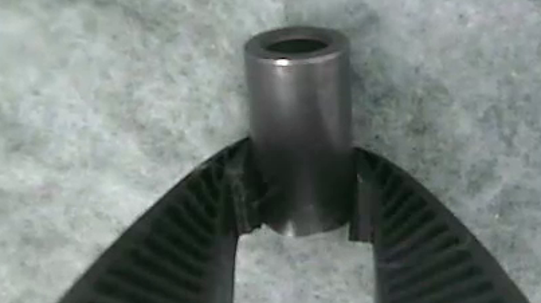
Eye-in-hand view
The overall length of the dark sleeve works out to 1.5 inches.
The physical width of the dark sleeve comes out to 0.7 inches.
Measured from the camera, the dark sleeve is 4.1 inches away.
